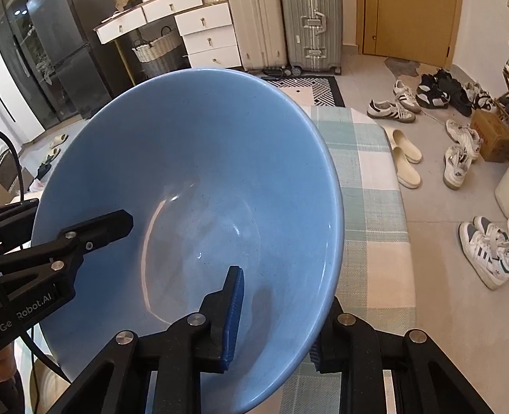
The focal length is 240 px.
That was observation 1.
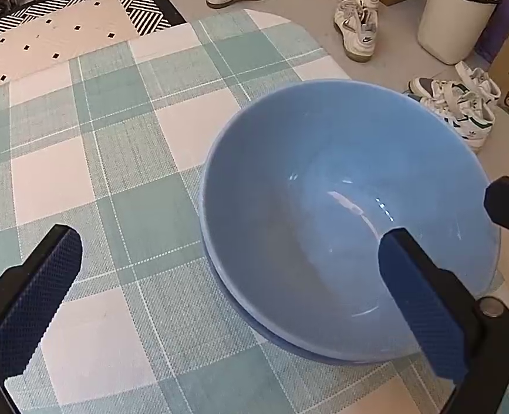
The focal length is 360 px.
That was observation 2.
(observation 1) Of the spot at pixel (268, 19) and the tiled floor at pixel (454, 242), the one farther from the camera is the spot at pixel (268, 19).
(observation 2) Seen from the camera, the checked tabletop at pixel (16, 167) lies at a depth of 32.6 cm.
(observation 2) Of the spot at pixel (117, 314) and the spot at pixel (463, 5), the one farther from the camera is the spot at pixel (463, 5).
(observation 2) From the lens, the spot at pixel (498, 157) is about 107.4 cm away.
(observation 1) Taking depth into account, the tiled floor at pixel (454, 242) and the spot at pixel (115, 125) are 112.1 cm apart.
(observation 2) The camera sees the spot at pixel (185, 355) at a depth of 28.2 cm.
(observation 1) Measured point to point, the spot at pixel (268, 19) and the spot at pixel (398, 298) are 184.3 cm apart.
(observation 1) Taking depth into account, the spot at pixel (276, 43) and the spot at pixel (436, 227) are 163.2 cm apart.
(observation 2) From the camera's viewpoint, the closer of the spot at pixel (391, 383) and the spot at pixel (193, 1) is the spot at pixel (391, 383).
